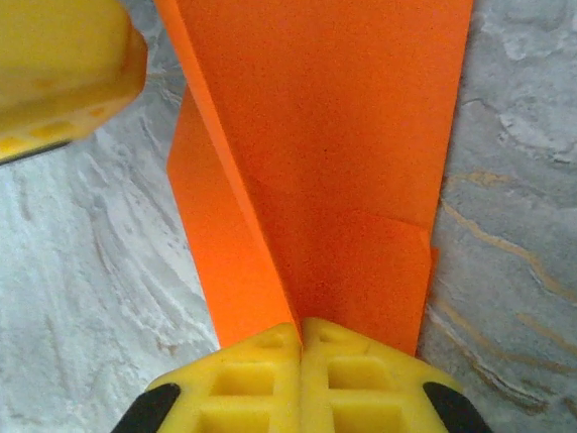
lateral correction for the sheet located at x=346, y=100 = Right: 1 cm.
the sheet distance along gripper axis = 3 cm.
